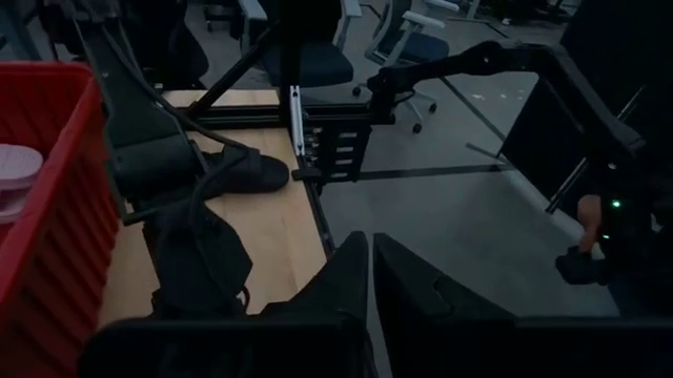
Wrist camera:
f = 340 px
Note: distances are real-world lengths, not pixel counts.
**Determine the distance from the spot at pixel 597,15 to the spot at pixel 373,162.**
I get 1.35 metres.

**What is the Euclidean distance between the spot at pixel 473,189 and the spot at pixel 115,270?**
Somewhere around 2.06 metres.

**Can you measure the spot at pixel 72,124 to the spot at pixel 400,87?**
They're about 0.67 metres apart.

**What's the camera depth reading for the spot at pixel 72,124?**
Depth: 0.40 metres.

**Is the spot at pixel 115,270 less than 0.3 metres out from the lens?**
no

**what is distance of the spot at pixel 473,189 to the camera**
It's 2.17 metres away.

